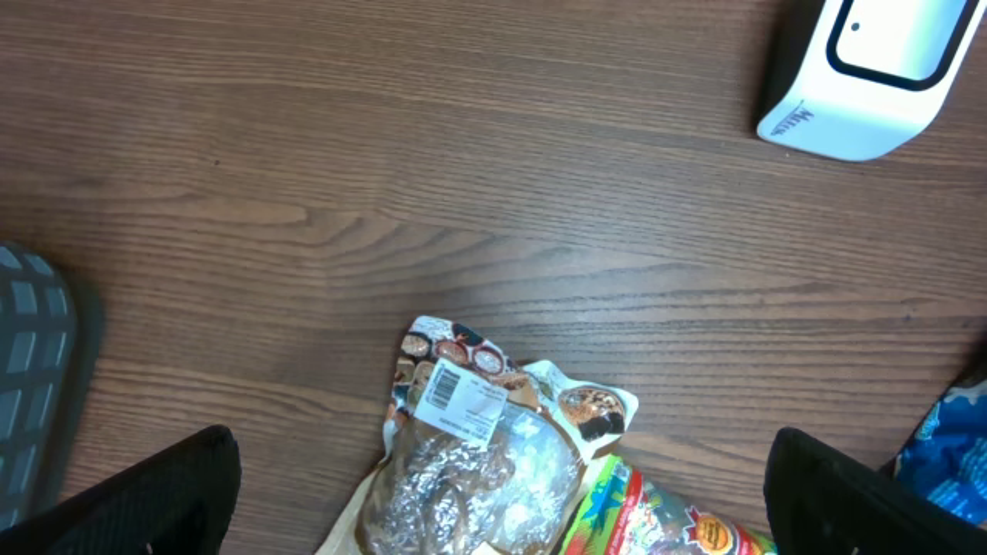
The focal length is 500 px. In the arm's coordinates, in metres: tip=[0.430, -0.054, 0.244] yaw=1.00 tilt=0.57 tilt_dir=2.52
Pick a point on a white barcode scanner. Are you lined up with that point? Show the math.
White barcode scanner: at (869, 53)
Spot straight below the gripper: (482, 372)
Gap right in the picture ~ 0.228 m
Gap up in the picture ~ 0.193 m
Picture right, in the arm's axes = (cos(yaw), sin(yaw)) = (cos(1.00), sin(1.00)) = (0.540, 0.841)
Picture up, in the arm's axes = (-sin(yaw), cos(yaw)) = (-0.841, 0.540)
Move = gap right * picture right + gap up * picture up = 0.228 * (0.540, 0.841) + 0.193 * (-0.841, 0.540) = (-0.039, 0.296) m
New position = tip + move = (0.430, -0.054) + (-0.039, 0.296) = (0.391, 0.242) m
Length of the move = sqrt((-0.039)**2 + 0.296**2) = 0.299 m
Lined up (within 0.02 m)? 0.299 >= 0.02, so no
